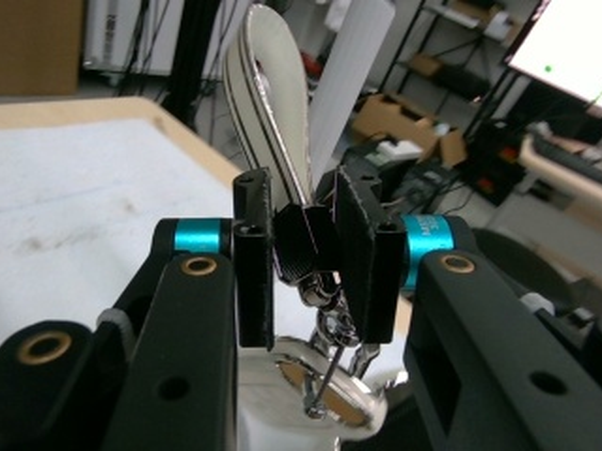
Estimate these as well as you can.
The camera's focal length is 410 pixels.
the spot at pixel (x=286, y=290) to the small dark clip located at (x=300, y=243) dist: 287 millimetres
the spot at pixel (x=164, y=57) to the spot at pixel (x=480, y=141) dist: 1836 millimetres
the spot at pixel (x=552, y=288) to the spot at pixel (x=461, y=279) dist: 1155 millimetres
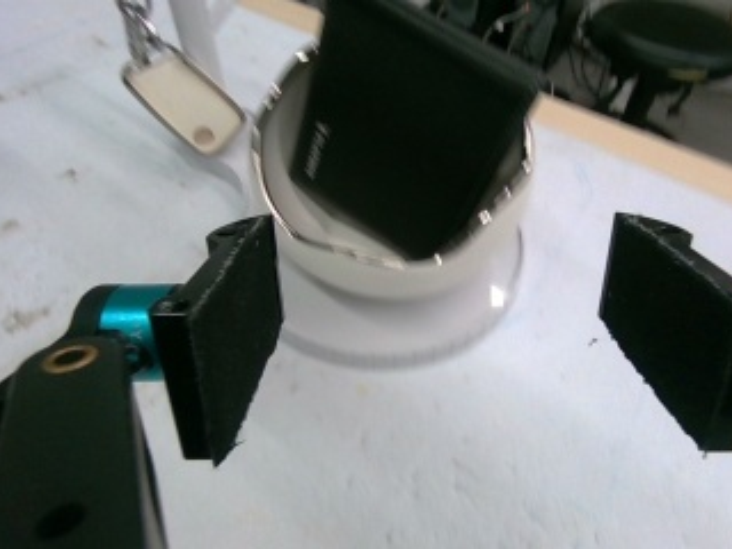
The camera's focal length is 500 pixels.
the tag located at (x=186, y=104) to the wallet located at (x=410, y=126) dist: 179 millimetres
the spot at pixel (x=655, y=60) to the bowl located at (x=399, y=275) dist: 949 millimetres
the spot at pixel (x=90, y=401) to the spot at pixel (x=600, y=126) dist: 431 millimetres
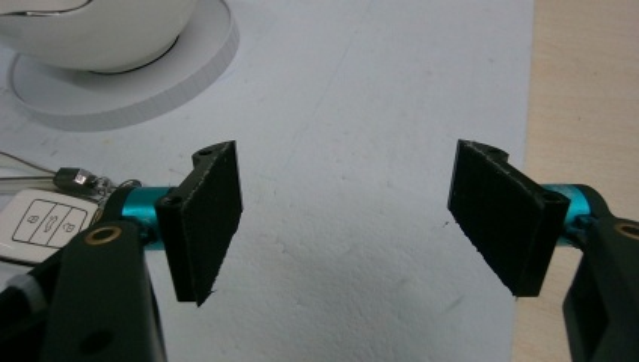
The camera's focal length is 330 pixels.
the spot at pixel (x=374, y=328) to the wooden table located at (x=579, y=91) dist: 214 millimetres
the spot at pixel (x=26, y=147) to the spot at pixel (x=363, y=270) dist: 227 millimetres
the spot at pixel (x=366, y=180) to the spot at pixel (x=511, y=334) dist: 92 millimetres
